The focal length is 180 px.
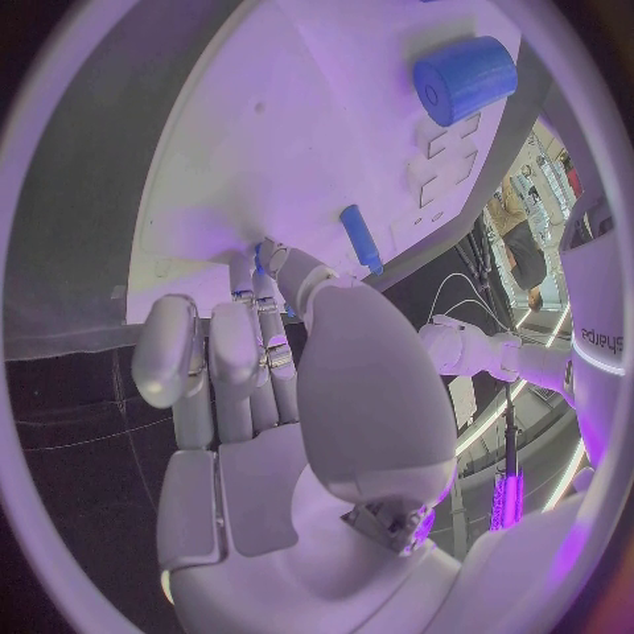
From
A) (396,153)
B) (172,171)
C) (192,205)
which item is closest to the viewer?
(172,171)

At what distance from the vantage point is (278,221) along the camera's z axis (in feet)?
0.395

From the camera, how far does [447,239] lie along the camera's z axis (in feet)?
1.445

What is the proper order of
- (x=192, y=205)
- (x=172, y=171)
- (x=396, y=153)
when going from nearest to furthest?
(x=172, y=171) < (x=192, y=205) < (x=396, y=153)

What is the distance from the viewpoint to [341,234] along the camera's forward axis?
0.177m

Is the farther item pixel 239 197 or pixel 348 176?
pixel 348 176

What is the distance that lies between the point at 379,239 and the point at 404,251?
19.0cm

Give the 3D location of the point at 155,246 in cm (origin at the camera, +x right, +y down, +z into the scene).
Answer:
(-9.1, -3.3, 7.8)

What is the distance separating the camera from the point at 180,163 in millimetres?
54

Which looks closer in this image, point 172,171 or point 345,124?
point 172,171

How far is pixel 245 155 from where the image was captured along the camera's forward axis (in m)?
0.068

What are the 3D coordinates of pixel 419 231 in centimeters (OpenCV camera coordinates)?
(19.0, -11.8, 26.6)

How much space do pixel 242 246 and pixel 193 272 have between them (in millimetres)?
45

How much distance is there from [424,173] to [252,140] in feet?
0.446

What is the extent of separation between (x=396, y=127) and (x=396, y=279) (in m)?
0.652

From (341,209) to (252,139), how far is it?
3.65 inches

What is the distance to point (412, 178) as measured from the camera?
0.414ft

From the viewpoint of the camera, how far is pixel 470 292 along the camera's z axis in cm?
60.5

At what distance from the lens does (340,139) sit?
0.272 ft

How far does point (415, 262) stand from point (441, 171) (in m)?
0.477

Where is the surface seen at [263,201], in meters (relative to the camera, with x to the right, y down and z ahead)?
(-0.029, -0.057, 0.099)

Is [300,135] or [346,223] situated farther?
[346,223]

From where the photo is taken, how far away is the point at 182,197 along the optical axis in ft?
0.222
